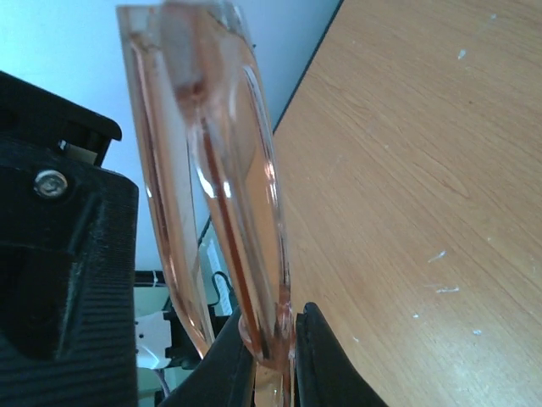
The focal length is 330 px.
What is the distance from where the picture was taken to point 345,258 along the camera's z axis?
392 millimetres

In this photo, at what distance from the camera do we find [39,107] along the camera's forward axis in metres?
0.098

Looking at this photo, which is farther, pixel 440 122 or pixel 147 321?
pixel 147 321

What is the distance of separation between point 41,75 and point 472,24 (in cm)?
53.5

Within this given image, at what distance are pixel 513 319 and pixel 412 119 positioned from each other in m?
0.199

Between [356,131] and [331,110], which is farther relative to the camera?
[331,110]

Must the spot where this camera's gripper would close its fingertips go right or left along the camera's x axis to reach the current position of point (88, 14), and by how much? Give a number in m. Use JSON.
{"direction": "left", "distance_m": 0.243}

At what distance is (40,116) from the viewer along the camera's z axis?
98mm

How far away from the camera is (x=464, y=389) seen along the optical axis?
0.865 ft

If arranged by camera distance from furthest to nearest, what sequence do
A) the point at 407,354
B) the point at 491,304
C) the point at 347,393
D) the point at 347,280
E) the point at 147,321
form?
the point at 147,321 → the point at 347,280 → the point at 407,354 → the point at 491,304 → the point at 347,393

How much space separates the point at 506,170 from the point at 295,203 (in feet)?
0.916

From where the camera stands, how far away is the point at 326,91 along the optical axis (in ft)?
1.514

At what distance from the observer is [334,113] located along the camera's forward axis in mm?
441

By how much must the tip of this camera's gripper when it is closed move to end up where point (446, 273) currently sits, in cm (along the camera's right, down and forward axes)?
(15.2, 3.0, 19.2)

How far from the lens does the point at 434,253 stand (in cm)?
30.0

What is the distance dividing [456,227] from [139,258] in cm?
69.1

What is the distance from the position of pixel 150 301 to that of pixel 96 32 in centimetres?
60.6

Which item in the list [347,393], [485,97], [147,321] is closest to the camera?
[347,393]

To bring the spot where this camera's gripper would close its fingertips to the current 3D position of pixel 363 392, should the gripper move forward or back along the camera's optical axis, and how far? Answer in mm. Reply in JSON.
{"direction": "back", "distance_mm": 42}

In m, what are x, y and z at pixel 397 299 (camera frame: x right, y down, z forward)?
(0.125, 0.096, 0.326)

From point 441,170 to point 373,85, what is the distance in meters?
0.144

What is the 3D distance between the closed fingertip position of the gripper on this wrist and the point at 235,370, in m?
0.037

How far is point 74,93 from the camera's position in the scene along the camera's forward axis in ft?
1.622

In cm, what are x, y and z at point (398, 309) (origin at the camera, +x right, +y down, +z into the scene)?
(12.5, 10.5, 32.4)

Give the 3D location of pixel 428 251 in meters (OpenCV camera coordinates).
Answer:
(0.146, 0.046, 0.305)

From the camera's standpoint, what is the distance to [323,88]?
470 mm

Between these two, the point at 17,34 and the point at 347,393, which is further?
the point at 17,34
